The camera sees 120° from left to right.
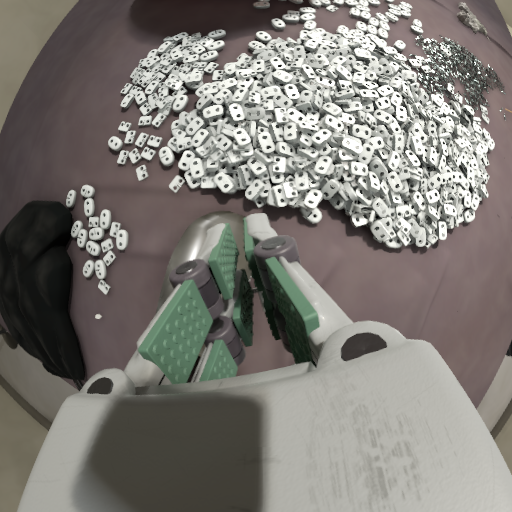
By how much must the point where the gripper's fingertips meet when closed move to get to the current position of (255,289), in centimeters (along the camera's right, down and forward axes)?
(0.3, 1.2, 2.3)

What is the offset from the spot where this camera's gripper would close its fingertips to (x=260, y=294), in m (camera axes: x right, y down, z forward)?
(0.007, 0.015, 0.024)

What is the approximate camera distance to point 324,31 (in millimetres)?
201

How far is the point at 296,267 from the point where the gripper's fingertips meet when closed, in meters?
0.053

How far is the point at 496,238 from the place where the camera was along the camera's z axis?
212mm

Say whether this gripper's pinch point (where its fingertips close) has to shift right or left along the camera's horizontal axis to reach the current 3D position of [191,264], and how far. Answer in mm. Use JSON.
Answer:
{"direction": "left", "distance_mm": 21}

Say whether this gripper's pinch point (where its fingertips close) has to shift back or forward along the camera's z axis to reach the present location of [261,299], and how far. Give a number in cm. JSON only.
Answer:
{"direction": "forward", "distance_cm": 2.4}

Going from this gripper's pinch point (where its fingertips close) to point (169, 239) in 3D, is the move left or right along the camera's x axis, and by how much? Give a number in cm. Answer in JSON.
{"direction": "left", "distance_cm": 8.4}

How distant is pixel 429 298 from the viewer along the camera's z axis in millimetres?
218

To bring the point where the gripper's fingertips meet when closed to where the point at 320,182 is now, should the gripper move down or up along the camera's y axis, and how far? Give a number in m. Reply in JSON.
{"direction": "up", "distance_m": 0.078}

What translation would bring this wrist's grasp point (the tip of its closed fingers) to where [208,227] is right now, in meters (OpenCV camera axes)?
(-0.042, -0.036, 0.100)

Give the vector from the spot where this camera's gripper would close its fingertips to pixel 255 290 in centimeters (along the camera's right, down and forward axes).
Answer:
(0.3, 1.3, 2.3)

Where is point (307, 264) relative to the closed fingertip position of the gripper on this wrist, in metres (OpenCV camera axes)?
(0.053, -0.001, 0.101)

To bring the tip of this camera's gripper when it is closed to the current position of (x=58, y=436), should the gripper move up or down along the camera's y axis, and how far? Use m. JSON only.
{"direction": "down", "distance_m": 0.027}

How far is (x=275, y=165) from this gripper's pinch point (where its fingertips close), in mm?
123

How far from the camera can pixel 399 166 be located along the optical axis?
0.202 meters

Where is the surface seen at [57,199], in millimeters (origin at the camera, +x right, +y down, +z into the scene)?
(-264, -75, 243)

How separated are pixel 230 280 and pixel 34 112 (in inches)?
18.27
